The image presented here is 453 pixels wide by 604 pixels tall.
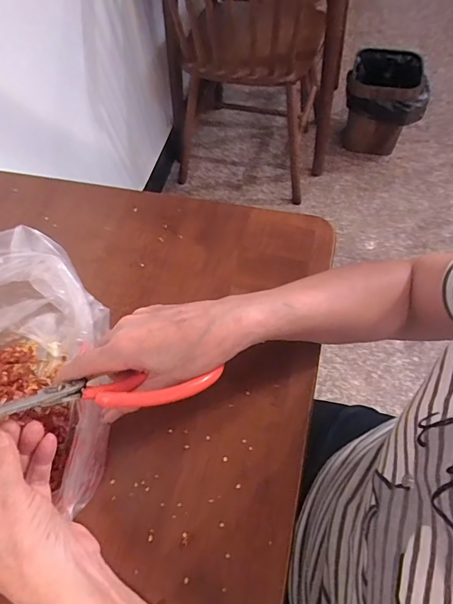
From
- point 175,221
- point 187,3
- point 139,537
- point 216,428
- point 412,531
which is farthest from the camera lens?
point 187,3

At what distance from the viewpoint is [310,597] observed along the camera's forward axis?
389 mm

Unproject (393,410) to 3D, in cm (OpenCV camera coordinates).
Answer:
(44.9, 29.2, 112.6)

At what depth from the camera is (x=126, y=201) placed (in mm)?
519

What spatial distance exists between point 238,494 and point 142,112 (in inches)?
51.30

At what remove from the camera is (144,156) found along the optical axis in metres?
1.416

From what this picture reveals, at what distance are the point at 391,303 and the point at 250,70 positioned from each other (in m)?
1.248

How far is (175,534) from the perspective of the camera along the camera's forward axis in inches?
13.07

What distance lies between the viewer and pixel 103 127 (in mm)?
1192

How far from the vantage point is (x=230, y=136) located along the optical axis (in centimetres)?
171.7

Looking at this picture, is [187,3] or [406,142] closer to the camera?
[187,3]

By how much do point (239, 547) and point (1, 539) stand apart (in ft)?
0.569

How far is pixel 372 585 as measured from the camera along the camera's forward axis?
26.2 centimetres

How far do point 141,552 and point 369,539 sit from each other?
0.172 metres

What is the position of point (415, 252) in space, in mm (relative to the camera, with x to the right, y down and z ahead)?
(627, -163, 1389)

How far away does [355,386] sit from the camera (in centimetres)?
116.1

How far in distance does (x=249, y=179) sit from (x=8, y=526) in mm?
1513

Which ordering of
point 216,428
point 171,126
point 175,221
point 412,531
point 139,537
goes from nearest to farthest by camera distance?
point 412,531 < point 139,537 < point 216,428 < point 175,221 < point 171,126

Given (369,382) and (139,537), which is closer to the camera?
(139,537)

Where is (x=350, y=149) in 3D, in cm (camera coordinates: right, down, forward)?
(47.4, -58.5, 160.9)

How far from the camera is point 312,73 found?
4.283 ft

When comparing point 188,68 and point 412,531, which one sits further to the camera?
point 188,68

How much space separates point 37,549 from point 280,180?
1.476 m
